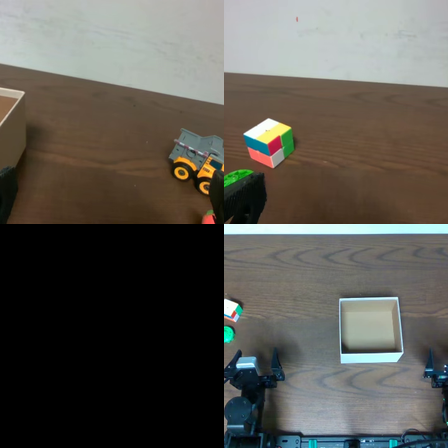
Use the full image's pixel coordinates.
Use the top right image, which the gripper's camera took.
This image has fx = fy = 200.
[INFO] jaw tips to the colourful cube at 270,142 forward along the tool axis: 7 inches
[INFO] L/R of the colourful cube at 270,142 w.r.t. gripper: left
